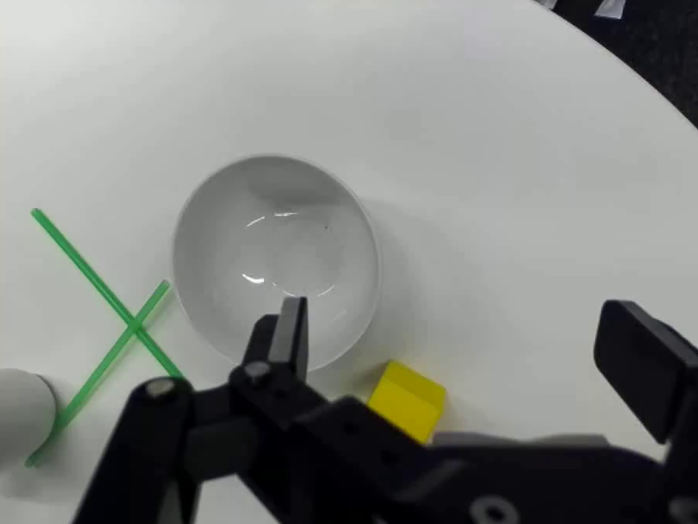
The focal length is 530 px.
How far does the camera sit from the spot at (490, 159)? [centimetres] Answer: 40.4
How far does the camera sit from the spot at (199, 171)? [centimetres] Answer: 45.4
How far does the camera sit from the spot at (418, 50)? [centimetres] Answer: 40.7
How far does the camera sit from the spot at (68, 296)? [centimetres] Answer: 49.4
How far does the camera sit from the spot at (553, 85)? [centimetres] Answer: 39.0
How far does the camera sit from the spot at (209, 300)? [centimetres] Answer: 40.4
